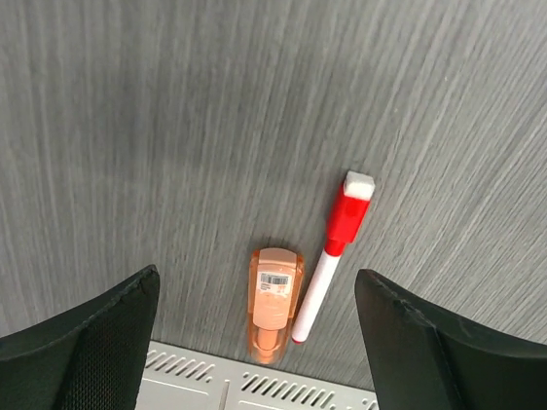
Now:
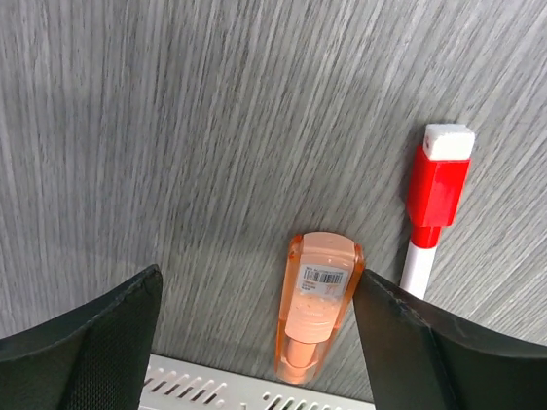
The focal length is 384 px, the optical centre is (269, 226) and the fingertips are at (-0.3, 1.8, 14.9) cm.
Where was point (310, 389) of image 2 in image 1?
[282, 370]
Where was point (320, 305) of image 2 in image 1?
[275, 300]
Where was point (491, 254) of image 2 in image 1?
[397, 261]
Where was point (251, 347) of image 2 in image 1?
[232, 335]
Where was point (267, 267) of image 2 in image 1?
[236, 274]
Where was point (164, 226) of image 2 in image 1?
[160, 245]
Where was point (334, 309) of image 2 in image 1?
[286, 303]
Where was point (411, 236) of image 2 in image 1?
[324, 247]
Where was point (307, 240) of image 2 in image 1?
[262, 254]
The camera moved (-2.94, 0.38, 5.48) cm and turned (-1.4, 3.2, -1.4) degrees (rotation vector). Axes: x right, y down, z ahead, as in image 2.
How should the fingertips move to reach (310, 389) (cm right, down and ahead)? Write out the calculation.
In image 1: (282, 370)
Lens distortion: small
Without the rotation = (282, 370) rotated by (1.4, -3.2, 1.4) degrees = (257, 359)
Parallax in x = 257 - 310 = -53 px
Pixels from centre = 257 - 269 = -12 px
Depth = (focal length × move right - pixels from centre × move ahead) / parallax = (384 × (-2.94) - (-12) × 5.48) / (-53) = (-1128.96 - (-65.76)) / (-53) = -1063.2 / (-53) = 20.1 cm
Right of the camera = (x - centre x) × depth / focal length = (310 - 269) × 20.1 / 384 = 2.1 cm
Down from the camera = (y - centre y) × depth / focal length = (389 - 226) × 20.1 / 384 = 8.5 cm
From the fingertips = (right, down, depth) - fingertips = (2.1, 8.5, 20.1) - (-0.3, 1.8, 14.9) = (2.4, 6.7, 5.2) cm
Between the fingers? no
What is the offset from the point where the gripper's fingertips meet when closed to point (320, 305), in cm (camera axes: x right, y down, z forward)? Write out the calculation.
In image 1: (275, 300)
Lens distortion: small
Without the rotation = (275, 300) rotated by (1.4, -3.2, 1.4) degrees = (252, 290)
Parallax in x = 252 - 320 = -68 px
Pixels from centre = 252 - 269 = -17 px
Depth = (focal length × move right - pixels from centre × move ahead) / parallax = (384 × (-2.94) - (-17) × 5.48) / (-68) = (-1128.96 - (-93.16)) / (-68) = -1035.8 / (-68) = 15.2 cm
Right of the camera = (x - centre x) × depth / focal length = (320 - 269) × 15.2 / 384 = 2.0 cm
Down from the camera = (y - centre y) × depth / focal length = (305 - 226) × 15.2 / 384 = 3.1 cm
From the fingertips = (right, down, depth) - fingertips = (2.0, 3.1, 15.2) - (-0.3, 1.8, 14.9) = (2.3, 1.3, 0.3) cm
Between the fingers? maybe
